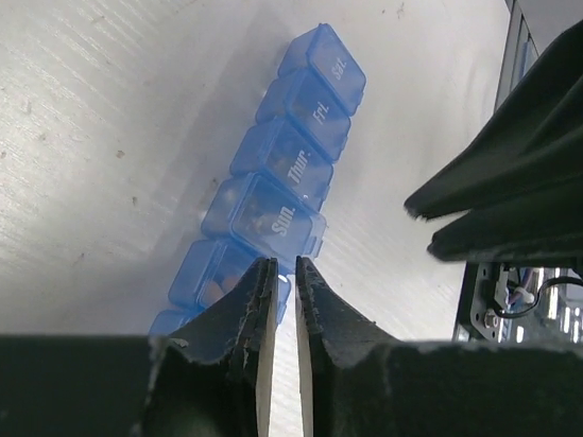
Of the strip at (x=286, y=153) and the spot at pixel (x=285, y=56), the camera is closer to the strip at (x=286, y=153).
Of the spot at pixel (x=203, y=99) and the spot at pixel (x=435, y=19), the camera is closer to the spot at pixel (x=203, y=99).
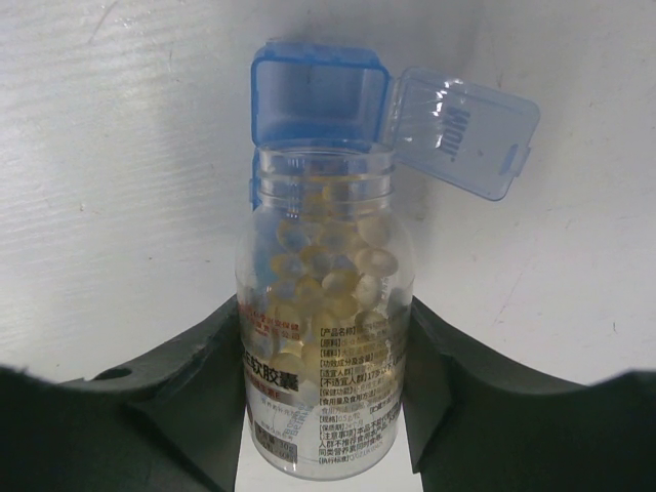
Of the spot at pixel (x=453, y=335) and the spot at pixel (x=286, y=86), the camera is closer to the spot at pixel (x=453, y=335).
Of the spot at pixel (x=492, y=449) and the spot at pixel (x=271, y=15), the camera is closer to the spot at pixel (x=492, y=449).
